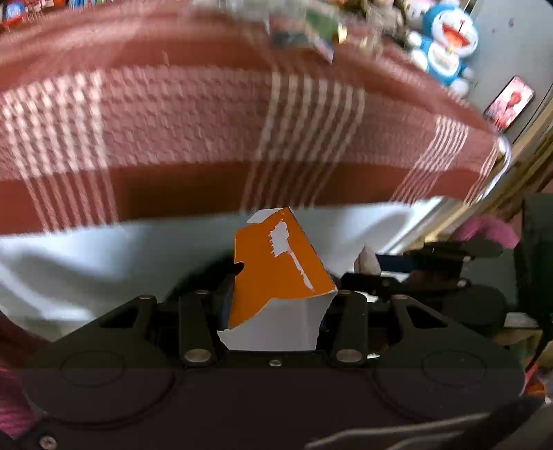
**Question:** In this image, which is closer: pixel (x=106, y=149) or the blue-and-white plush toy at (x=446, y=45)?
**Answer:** The nearer one is pixel (x=106, y=149).

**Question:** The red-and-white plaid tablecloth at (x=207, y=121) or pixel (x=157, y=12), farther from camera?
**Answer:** I'd go with pixel (x=157, y=12).

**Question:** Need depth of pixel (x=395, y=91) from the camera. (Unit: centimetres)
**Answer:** It's about 24.1 centimetres away.

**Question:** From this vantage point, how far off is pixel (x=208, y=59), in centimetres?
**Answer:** 16.9 centimetres or so.

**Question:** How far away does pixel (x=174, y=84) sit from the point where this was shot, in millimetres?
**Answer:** The depth is 150 millimetres.

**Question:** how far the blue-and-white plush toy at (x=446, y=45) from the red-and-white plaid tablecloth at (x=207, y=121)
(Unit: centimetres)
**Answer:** Roughly 65.4 centimetres.

